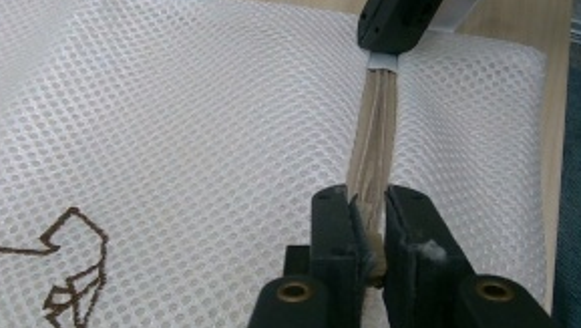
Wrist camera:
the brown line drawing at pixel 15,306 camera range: 150 mm
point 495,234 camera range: 149 mm
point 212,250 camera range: 159 mm
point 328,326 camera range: 64 mm
